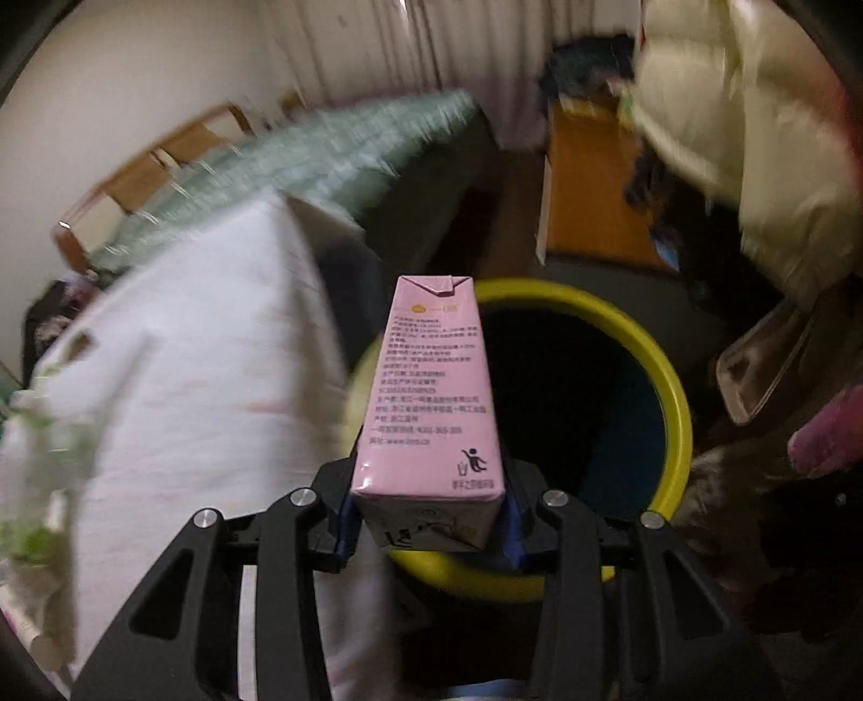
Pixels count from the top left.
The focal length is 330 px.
1. Please tell me whether the pink carton or the yellow-rimmed blue bin is farther from the camera.
yellow-rimmed blue bin
2. Would you say the pink carton is wider than 20 mm?
Yes.
